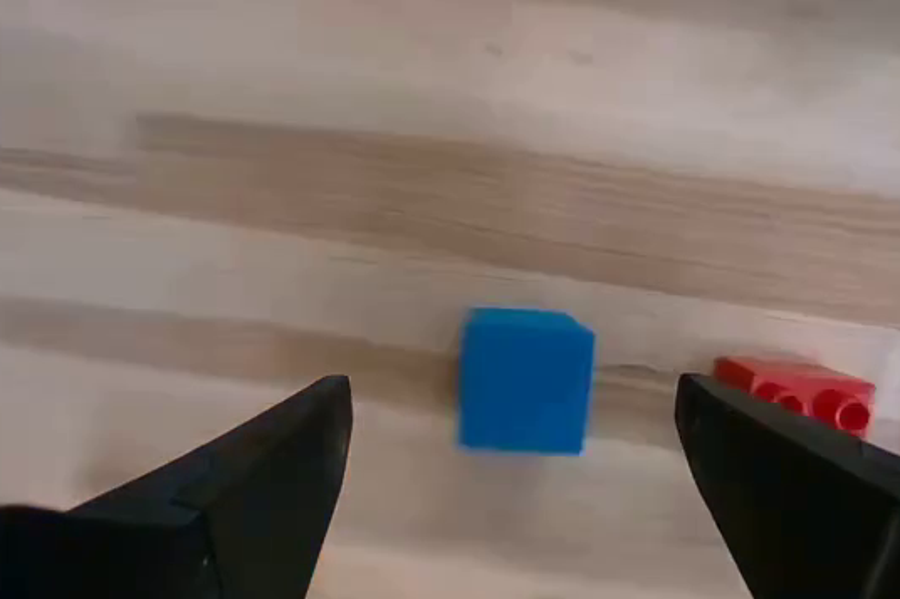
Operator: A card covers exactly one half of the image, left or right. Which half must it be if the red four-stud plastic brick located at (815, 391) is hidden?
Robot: Right
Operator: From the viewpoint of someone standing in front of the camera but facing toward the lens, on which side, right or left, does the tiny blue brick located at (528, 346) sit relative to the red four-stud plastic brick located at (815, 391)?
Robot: Right
